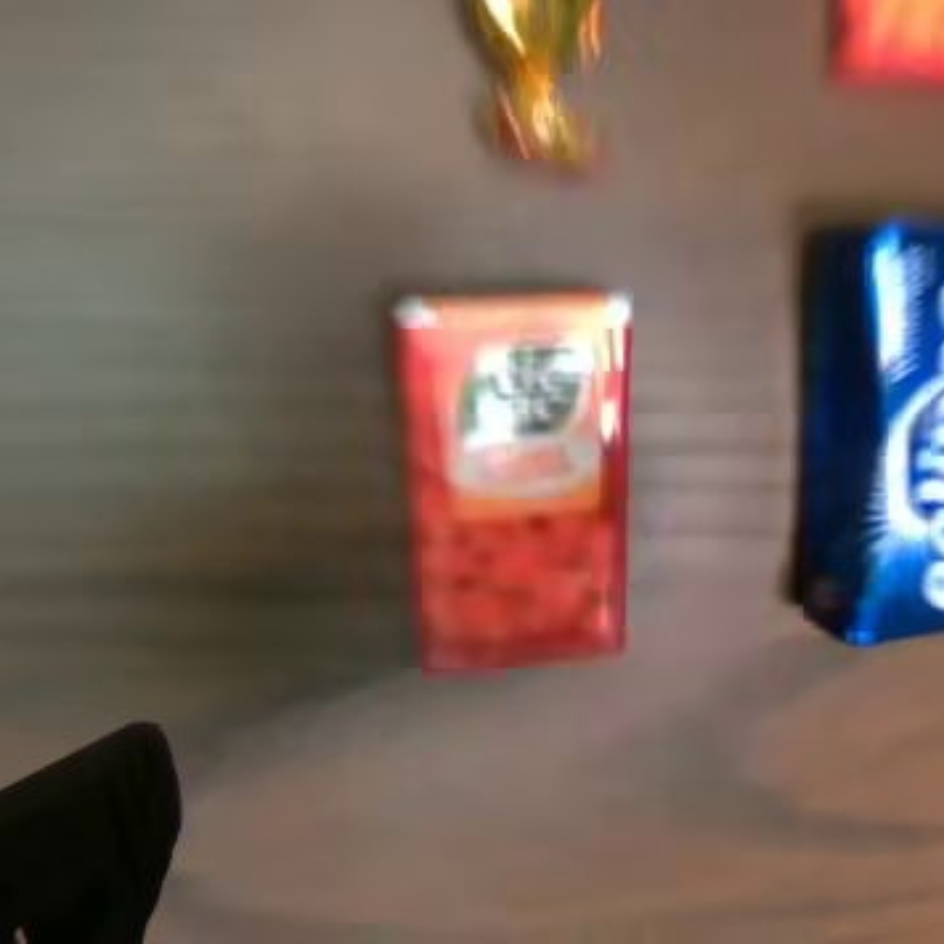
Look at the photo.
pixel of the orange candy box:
(x=515, y=478)
